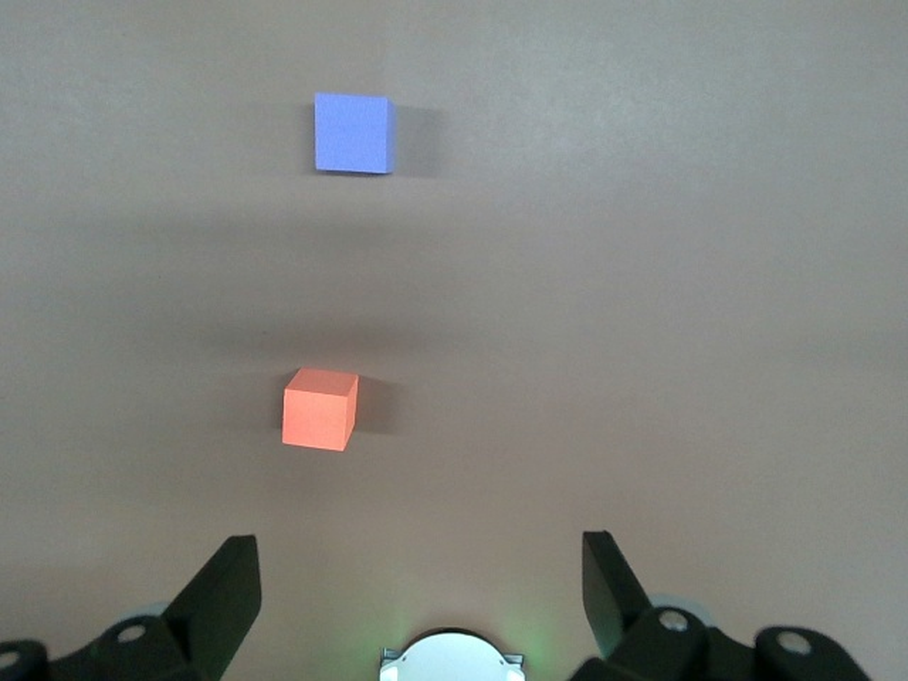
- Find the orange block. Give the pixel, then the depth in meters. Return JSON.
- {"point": [319, 407], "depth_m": 0.529}
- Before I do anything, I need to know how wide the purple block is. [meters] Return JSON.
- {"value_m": 0.065}
